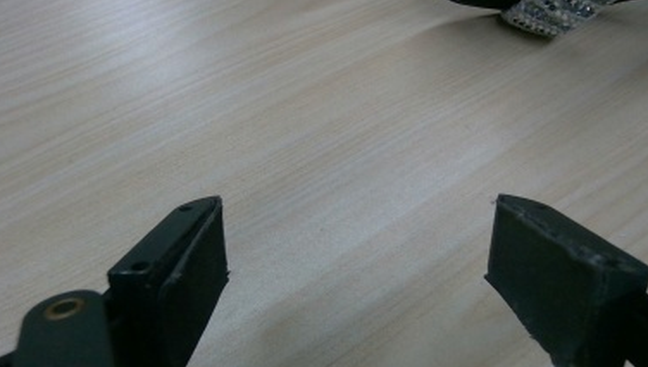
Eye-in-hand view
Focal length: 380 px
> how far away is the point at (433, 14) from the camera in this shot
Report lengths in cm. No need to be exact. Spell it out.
twenty-one centimetres
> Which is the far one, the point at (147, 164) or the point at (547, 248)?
the point at (147, 164)
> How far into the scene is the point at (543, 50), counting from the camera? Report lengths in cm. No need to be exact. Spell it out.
nineteen centimetres
